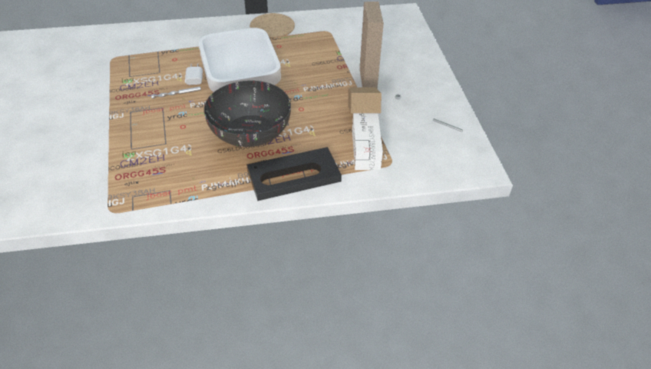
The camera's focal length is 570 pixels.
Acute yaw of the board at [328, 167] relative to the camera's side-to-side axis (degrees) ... 18
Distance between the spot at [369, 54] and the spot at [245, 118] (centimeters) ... 24.4
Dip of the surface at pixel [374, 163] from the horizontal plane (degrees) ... 90
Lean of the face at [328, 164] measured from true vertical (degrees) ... 90
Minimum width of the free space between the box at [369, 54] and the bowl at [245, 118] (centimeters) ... 15.7
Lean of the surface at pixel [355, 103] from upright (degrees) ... 30
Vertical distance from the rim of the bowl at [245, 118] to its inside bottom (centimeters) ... 5.1
